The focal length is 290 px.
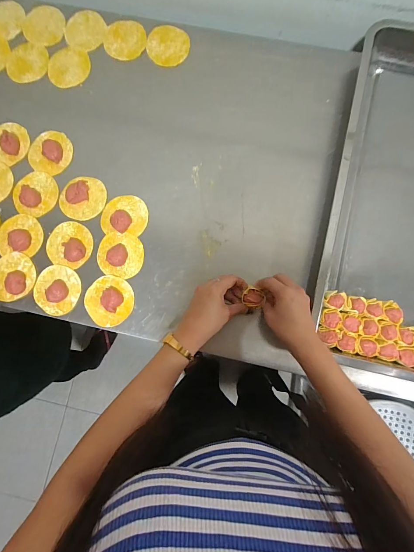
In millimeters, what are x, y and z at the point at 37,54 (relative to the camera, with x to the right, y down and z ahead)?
(-331, -433, 574)

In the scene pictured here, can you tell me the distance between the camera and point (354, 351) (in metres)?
0.451

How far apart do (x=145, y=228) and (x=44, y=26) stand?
45.8 cm

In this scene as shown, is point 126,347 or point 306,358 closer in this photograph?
point 306,358

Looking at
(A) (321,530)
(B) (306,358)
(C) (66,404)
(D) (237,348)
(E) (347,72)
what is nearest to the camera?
(A) (321,530)

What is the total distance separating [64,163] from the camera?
543 mm

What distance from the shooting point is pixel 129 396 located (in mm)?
356

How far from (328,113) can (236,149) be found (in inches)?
7.28

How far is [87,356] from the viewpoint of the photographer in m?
1.143

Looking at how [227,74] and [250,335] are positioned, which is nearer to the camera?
[250,335]

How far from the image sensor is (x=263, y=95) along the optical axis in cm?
55.5

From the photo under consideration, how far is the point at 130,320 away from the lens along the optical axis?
1.638 feet

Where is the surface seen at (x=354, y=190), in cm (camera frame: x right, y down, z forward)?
(26.1, -15.1, 51.7)

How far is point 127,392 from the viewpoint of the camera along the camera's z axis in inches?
14.19

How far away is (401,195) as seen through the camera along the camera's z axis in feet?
1.689

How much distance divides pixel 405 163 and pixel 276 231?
28.0 centimetres

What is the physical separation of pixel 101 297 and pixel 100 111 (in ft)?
1.167

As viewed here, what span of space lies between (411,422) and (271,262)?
0.660m

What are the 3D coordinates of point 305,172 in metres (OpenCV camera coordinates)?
(0.178, -0.188, 0.531)

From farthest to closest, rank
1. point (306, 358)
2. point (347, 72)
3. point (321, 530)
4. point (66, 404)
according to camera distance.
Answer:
1. point (66, 404)
2. point (347, 72)
3. point (306, 358)
4. point (321, 530)

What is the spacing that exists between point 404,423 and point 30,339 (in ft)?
3.178

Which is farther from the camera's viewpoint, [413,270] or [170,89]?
[170,89]

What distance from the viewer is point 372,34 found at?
0.498 meters
